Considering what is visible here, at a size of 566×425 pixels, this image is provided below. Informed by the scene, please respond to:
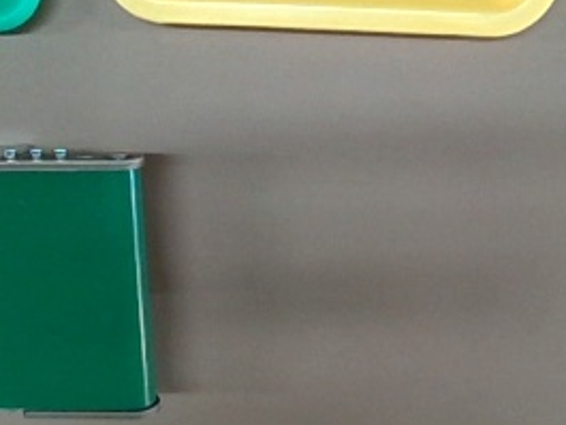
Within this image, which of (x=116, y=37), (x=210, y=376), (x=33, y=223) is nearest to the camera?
(x=33, y=223)

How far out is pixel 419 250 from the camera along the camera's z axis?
0.54 meters

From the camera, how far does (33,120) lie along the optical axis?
1.751 feet

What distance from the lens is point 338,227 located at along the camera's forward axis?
538 millimetres

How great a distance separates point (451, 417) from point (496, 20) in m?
0.27

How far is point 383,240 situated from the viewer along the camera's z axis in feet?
1.77

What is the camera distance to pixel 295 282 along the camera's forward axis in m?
0.55

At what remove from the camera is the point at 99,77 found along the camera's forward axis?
0.52m

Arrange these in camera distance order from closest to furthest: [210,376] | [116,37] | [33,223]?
1. [33,223]
2. [116,37]
3. [210,376]

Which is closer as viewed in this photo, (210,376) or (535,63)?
(535,63)

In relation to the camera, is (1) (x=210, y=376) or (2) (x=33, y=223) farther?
(1) (x=210, y=376)

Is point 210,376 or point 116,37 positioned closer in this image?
point 116,37

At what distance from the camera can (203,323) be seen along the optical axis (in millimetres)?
562

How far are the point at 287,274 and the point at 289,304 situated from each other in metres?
0.02

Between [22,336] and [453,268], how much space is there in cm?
27.4

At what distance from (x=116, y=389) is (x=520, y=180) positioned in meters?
0.28

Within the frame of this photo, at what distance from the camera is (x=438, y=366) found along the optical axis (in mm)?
559

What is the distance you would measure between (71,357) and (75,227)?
82 millimetres

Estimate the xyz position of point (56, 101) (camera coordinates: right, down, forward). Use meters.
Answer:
(-0.143, -0.070, 0.530)

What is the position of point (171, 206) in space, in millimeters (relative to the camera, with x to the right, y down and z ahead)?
(-72, -4, 542)

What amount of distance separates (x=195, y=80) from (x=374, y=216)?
0.469ft

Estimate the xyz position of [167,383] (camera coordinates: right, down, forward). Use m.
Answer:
(-0.080, 0.119, 0.575)

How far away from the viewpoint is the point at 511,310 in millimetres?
545
